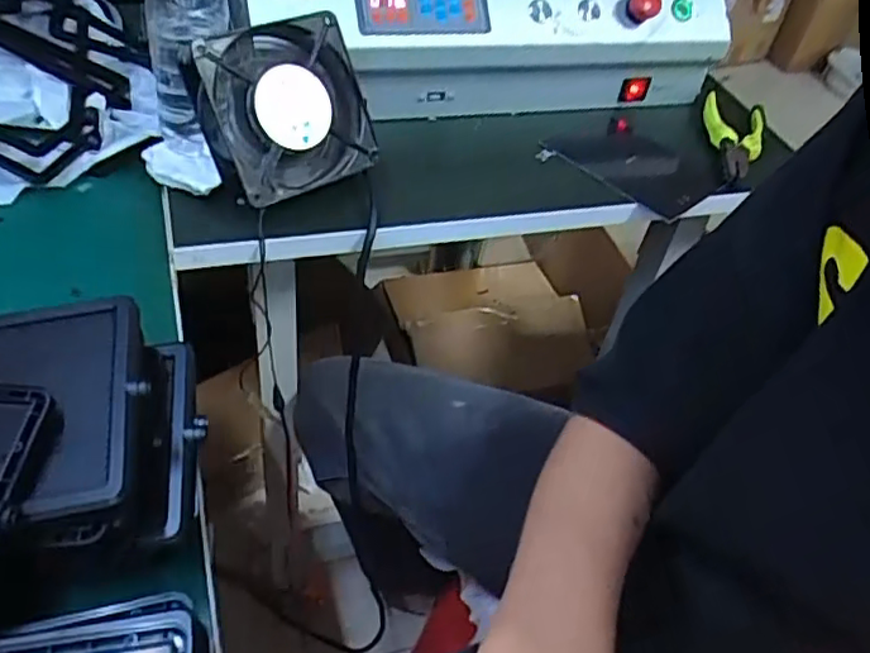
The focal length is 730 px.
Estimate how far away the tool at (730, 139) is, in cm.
68.1
